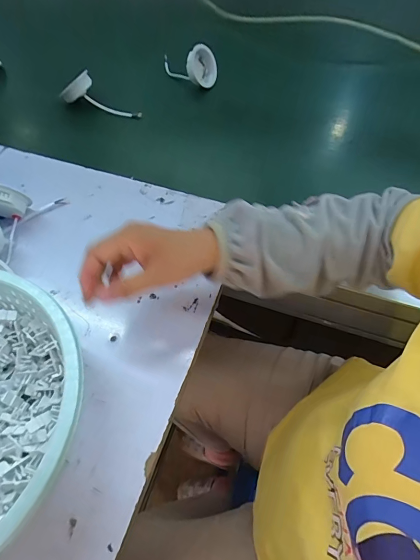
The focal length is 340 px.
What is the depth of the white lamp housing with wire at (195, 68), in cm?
68.9
